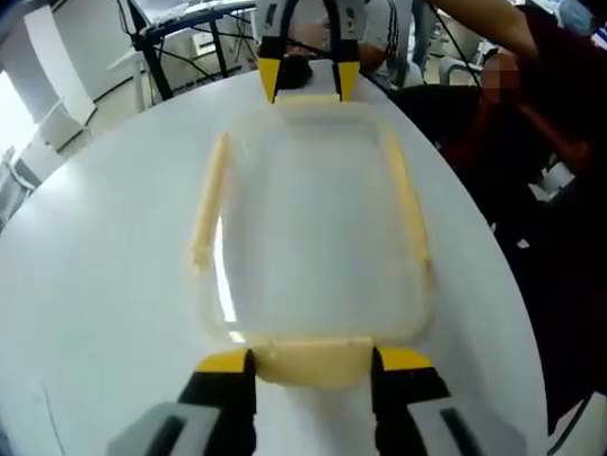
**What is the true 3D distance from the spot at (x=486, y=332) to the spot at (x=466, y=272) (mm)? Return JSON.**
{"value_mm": 54}

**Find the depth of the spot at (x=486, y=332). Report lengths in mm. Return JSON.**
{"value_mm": 133}

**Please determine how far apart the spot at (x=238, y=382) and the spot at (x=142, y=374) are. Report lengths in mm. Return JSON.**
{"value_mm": 135}

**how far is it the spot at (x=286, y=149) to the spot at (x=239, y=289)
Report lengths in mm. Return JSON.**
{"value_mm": 146}

